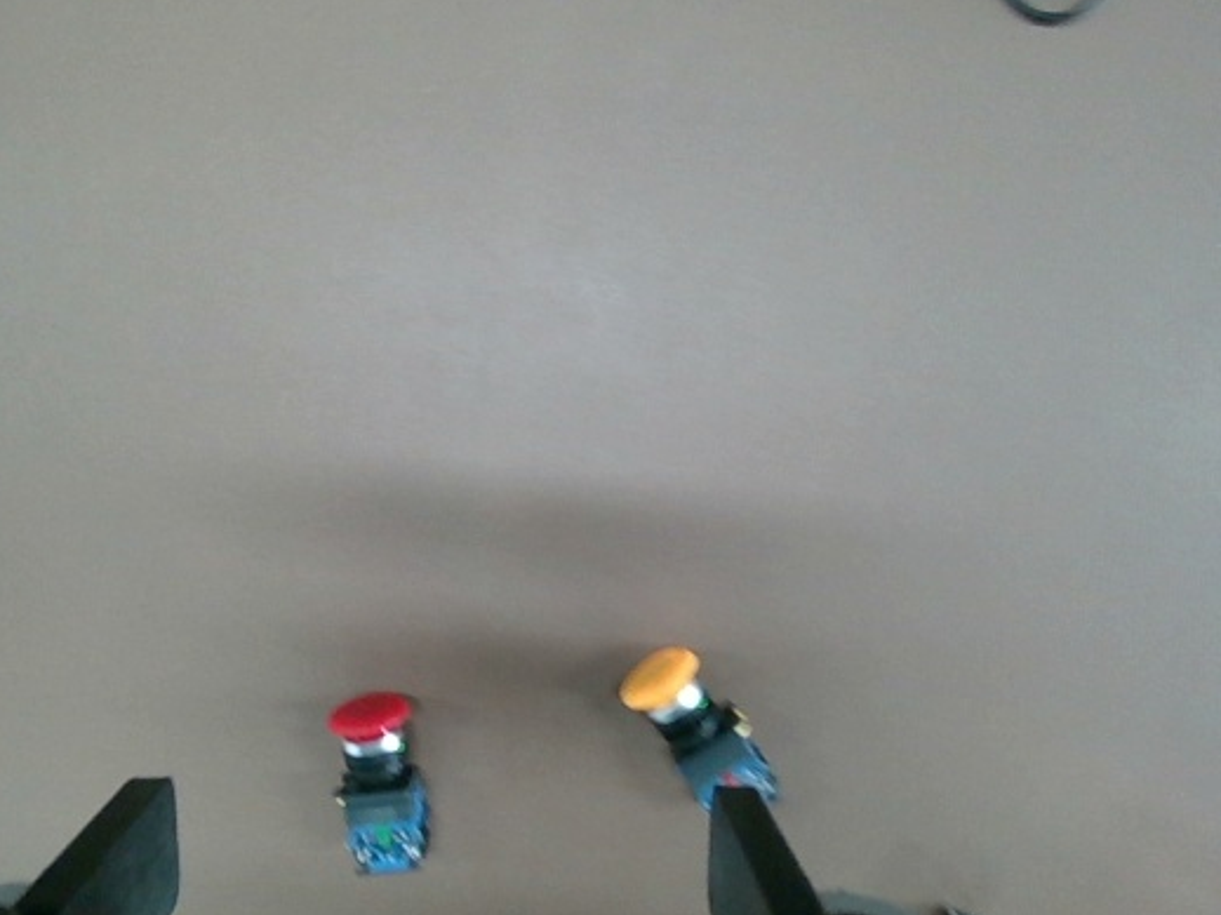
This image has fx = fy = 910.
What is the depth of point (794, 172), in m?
0.411
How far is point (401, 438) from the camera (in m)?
0.431
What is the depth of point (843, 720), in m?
0.435
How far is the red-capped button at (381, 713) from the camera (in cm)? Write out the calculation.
Real size ~ 3.9 cm
Endpoints: (329, 730), (410, 704)
Apparent size = sqrt((410 - 329)**2 + (730 - 704)**2) = 85 px
Distance from the camera = focal length * real size / apparent size = 910 * 3.9 / 85 = 41.8 cm
